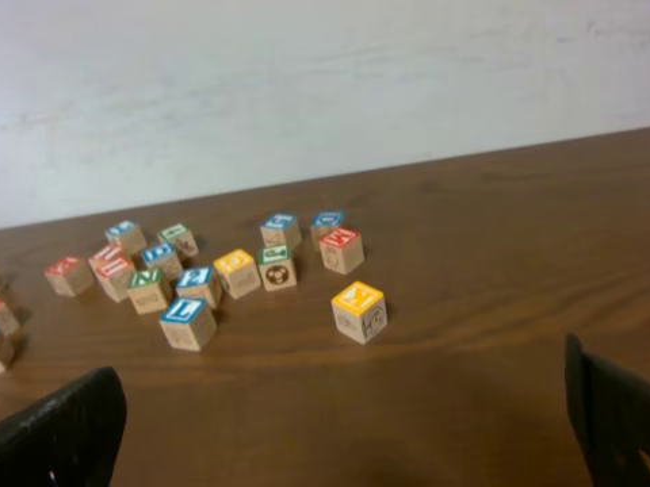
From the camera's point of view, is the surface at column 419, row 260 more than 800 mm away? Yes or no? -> no
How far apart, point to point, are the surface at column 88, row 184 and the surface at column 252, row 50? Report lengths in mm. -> 307 mm
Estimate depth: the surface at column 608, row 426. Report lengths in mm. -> 80 mm
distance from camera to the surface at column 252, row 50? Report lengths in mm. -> 544 mm
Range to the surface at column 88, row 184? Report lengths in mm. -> 635 mm
